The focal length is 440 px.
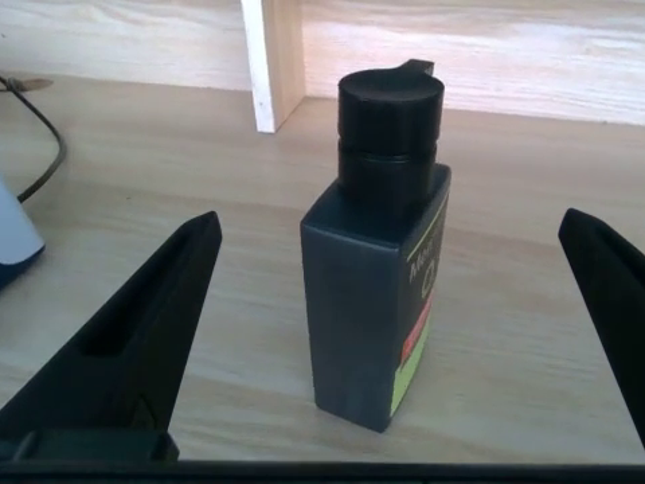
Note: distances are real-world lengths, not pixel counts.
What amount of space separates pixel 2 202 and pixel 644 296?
295 millimetres

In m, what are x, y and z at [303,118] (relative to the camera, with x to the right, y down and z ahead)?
(-0.018, -0.119, 0.432)

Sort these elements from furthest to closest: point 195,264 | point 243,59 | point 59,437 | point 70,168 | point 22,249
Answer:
point 243,59
point 70,168
point 22,249
point 195,264
point 59,437

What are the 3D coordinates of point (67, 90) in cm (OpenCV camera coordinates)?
(-28.7, -17.2, 52.3)

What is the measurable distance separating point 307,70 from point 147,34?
18.0 cm

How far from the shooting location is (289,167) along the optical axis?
0.36 meters

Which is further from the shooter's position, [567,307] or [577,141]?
[577,141]

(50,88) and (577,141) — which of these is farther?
(50,88)

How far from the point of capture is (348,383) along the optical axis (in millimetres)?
170

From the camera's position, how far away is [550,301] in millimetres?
234

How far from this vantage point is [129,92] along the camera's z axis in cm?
50.6

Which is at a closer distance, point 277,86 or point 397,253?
point 397,253

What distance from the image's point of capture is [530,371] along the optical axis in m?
0.20

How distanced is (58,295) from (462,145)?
0.32 metres

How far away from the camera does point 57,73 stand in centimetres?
56.6

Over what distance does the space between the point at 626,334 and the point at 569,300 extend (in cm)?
16.5

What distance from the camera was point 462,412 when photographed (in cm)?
18.8

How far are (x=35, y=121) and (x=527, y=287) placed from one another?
1.555 feet

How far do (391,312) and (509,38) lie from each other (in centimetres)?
35.2

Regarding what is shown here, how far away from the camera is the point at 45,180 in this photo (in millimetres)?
350

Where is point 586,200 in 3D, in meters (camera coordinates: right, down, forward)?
(0.194, -0.030, 0.308)

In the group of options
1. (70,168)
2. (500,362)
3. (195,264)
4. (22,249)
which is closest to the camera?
(195,264)

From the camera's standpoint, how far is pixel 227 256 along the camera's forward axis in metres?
0.28
